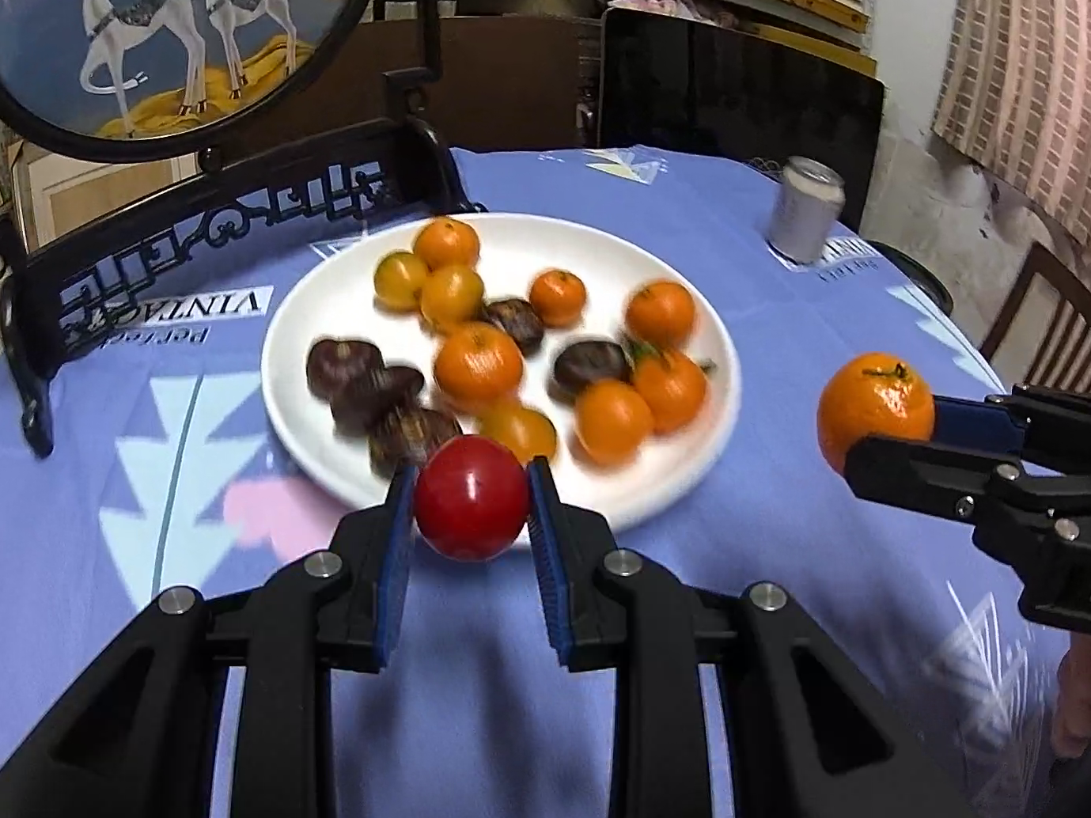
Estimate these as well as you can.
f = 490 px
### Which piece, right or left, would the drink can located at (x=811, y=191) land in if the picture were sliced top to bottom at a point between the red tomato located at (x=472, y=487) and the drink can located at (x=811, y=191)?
right

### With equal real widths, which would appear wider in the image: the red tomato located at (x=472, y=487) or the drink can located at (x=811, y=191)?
the red tomato

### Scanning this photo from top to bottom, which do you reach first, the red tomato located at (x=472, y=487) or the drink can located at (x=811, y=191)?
the drink can

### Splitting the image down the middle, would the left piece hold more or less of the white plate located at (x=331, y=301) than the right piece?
more

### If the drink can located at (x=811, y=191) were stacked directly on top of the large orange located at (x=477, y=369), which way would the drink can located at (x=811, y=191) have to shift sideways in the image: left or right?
left

